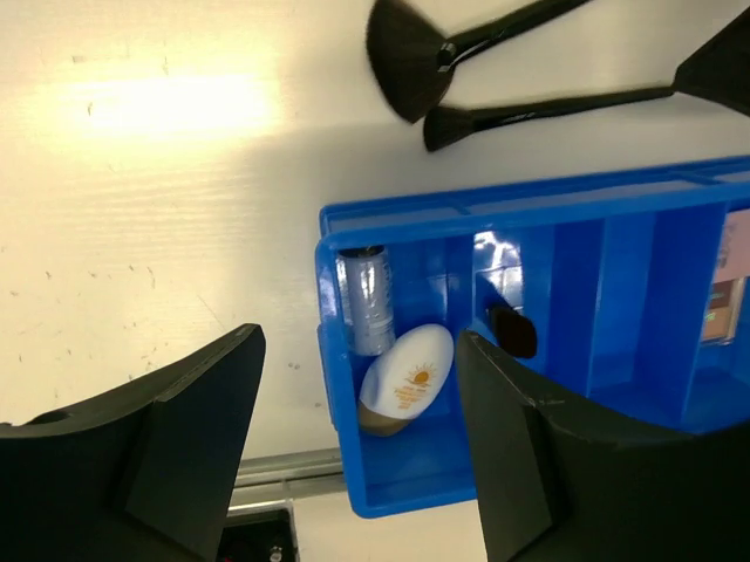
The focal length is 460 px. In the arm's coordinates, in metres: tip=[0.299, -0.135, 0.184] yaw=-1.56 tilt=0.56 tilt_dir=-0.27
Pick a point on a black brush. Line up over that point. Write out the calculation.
Black brush: pixel (415, 59)
Where the gripper would land: (334, 258)
Error right in the picture ≈ 0.057 m
Error up in the picture ≈ 0.101 m
Picture right, in the arm's axes = (cos(yaw), sin(yaw)) = (cos(-1.56), sin(-1.56)) = (0.011, -1.000)
Picture up, in the arm's axes = (-sin(yaw), cos(yaw)) = (1.000, 0.011)
Move = error right × picture right + error up × picture up = 0.057 × (0.011, -1.000) + 0.101 × (1.000, 0.011) = (0.102, -0.056) m
Target = tip + move = (0.299, -0.135) + (0.102, -0.056) = (0.401, -0.191) m
Length of the move = √(0.102² + (-0.056)²) = 0.116 m
Lined up already (within 0.02 m)? 0.116 ≥ 0.02, so no
